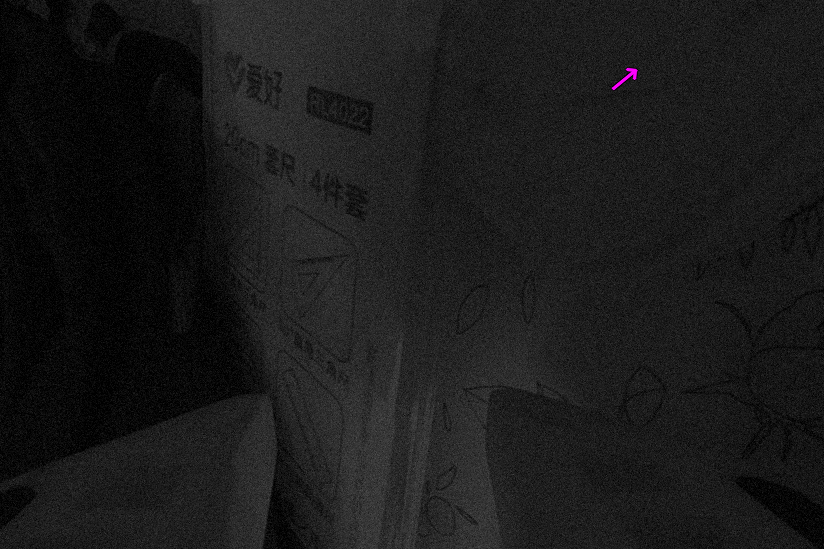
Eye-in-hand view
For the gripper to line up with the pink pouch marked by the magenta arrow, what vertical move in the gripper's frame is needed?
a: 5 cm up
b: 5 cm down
a
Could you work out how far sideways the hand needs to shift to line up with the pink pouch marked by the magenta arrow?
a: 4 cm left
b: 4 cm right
b
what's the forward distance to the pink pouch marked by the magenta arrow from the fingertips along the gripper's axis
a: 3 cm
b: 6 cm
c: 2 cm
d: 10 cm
c
